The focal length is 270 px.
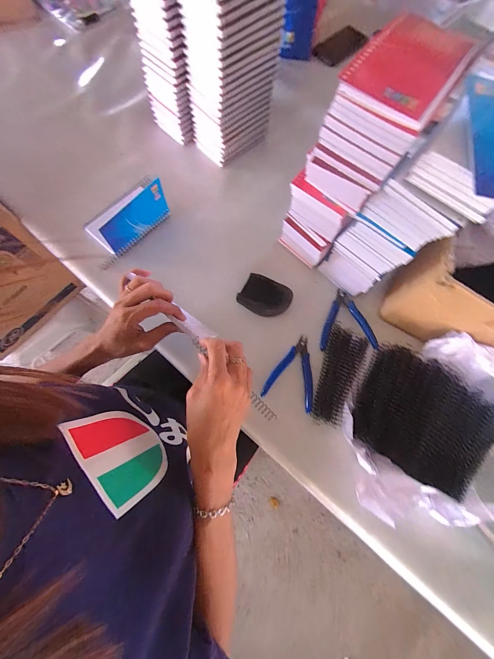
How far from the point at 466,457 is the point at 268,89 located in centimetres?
66.2

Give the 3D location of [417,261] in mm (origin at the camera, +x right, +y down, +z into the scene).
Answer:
(247, -98, 391)

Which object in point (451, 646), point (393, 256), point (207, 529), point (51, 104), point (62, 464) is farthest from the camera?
point (451, 646)

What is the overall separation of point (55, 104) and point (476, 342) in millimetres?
870

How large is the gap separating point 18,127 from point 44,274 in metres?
0.30

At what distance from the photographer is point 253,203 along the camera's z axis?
0.51 meters

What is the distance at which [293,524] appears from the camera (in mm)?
1047

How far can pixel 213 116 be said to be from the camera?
0.46 m

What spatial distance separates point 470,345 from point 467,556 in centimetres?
30.0

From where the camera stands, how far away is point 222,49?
371 millimetres

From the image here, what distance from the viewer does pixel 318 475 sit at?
421mm

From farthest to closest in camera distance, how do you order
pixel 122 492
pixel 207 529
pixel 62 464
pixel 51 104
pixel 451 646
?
pixel 451 646 > pixel 51 104 > pixel 207 529 > pixel 122 492 > pixel 62 464

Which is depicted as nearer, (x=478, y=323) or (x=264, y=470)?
(x=478, y=323)

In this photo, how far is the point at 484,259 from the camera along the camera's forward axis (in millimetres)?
397

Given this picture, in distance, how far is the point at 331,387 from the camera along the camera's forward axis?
1.405 feet

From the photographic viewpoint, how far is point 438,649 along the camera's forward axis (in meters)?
0.92

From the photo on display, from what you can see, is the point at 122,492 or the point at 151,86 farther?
the point at 151,86

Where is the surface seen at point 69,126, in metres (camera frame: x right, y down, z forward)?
(-0.353, -0.405, 0.538)

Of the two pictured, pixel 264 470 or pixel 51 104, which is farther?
pixel 264 470

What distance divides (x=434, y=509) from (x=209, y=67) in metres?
0.69

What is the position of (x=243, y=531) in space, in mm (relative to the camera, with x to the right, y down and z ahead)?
(-12, 783, 1047)

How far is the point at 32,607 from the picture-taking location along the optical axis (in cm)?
13.6

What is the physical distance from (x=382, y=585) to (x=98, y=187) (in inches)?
60.66
